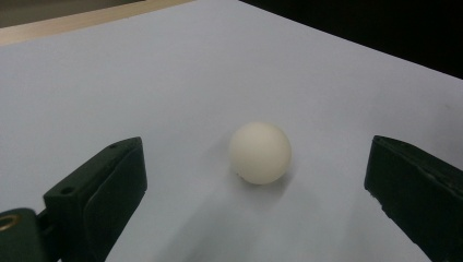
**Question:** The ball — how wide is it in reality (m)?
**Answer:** about 0.037 metres

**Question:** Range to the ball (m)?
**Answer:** about 0.136 metres

